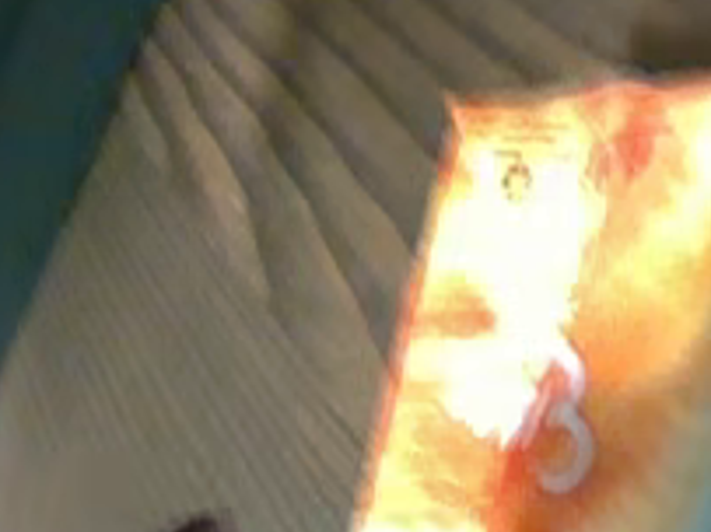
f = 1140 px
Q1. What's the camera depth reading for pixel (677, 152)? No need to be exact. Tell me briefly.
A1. Around 99 mm.

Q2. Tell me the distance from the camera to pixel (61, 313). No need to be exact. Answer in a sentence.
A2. Its depth is about 307 mm.

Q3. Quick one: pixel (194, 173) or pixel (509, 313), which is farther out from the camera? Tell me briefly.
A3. Looks like pixel (194, 173).

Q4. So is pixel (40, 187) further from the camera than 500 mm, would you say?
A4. no

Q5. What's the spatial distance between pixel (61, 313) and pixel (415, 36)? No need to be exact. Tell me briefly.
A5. About 146 mm, straight-line.

